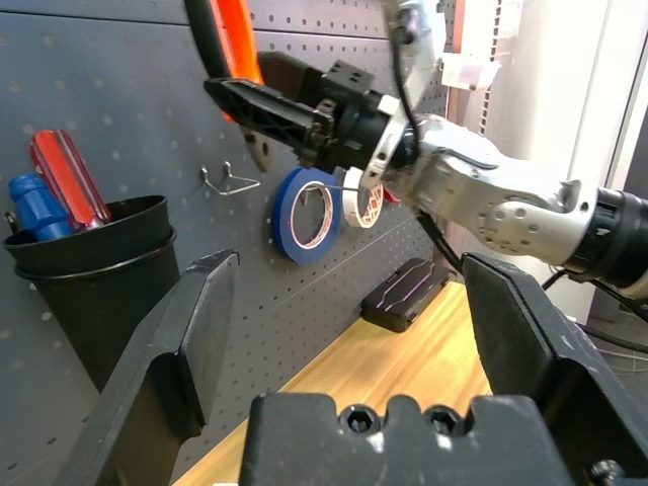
point (393,418) depth value = 6.2 cm.
point (412,153) to point (304,95) dist = 9.7 cm.
point (412,153) distance to camera = 27.6 cm.
farther object (point (379,267) | point (304,95)) = Point (379,267).
est. distance point (387,291) to point (379,267) = 4.1 cm.
point (380,118) z-depth = 27.4 cm.
